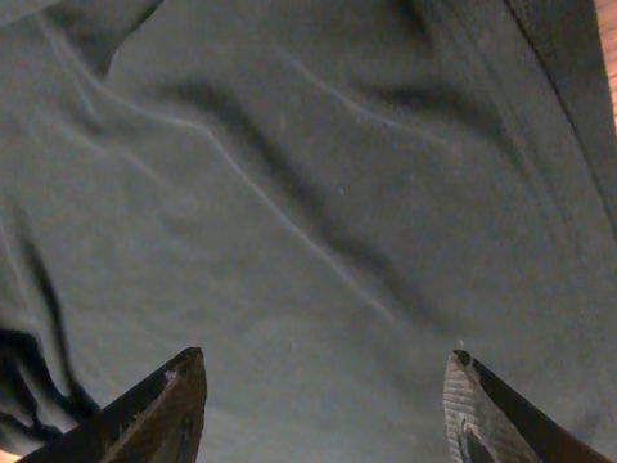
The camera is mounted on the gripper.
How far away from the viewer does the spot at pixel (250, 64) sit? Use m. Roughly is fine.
~0.18m
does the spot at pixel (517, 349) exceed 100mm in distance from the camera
yes
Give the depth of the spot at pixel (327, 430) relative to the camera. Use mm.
~261mm
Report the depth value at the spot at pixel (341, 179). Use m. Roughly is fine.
~0.19m
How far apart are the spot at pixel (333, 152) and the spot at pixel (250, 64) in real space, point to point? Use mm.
~52mm
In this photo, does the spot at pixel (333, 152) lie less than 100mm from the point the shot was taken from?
no
